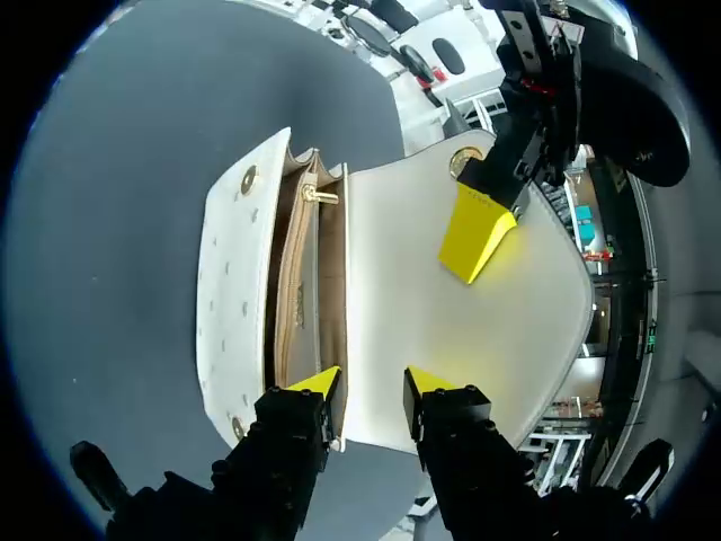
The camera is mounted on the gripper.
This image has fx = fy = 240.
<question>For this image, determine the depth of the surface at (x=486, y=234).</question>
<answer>9.1 centimetres</answer>
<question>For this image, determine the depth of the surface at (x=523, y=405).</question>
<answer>8.3 centimetres</answer>
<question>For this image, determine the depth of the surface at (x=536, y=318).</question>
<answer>8.6 centimetres</answer>
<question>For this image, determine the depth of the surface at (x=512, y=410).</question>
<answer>8.6 centimetres</answer>
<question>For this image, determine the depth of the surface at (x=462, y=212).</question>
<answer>9.5 centimetres</answer>
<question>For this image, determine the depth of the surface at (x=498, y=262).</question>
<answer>9.9 centimetres</answer>
